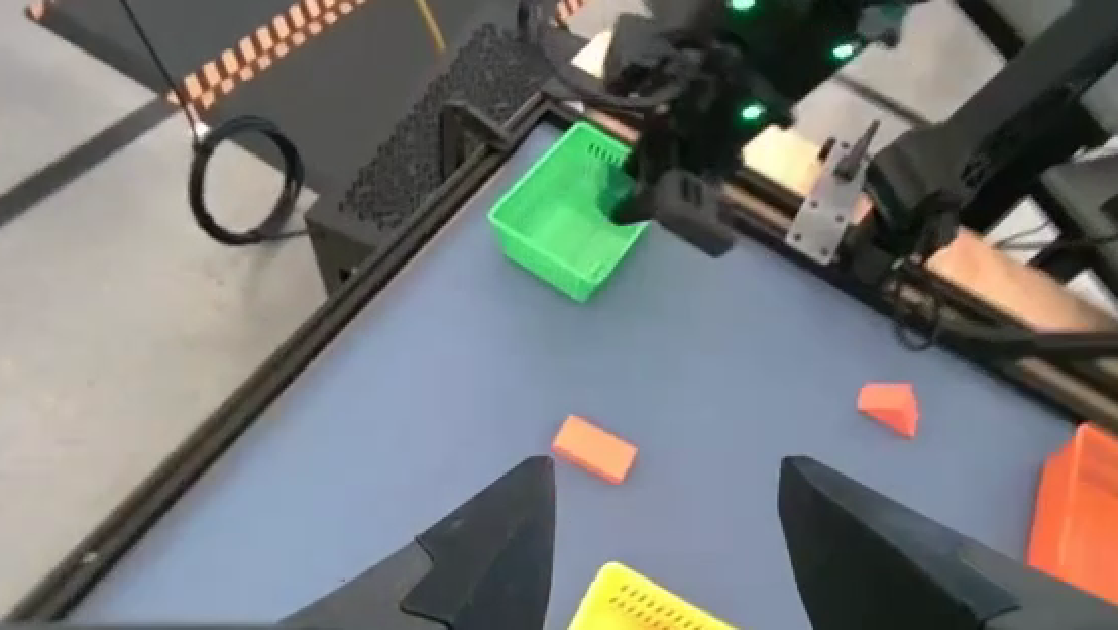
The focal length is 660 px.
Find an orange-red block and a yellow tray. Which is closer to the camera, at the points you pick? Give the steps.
Orange-red block: pixel (888, 400), depth ≈ 60.1 cm
Yellow tray: pixel (632, 612), depth ≈ 46.5 cm
Compare the depths: 46.5 < 60.1
Closer to the camera: yellow tray
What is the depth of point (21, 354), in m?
1.242
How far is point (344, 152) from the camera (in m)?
1.611
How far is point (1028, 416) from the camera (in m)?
0.650
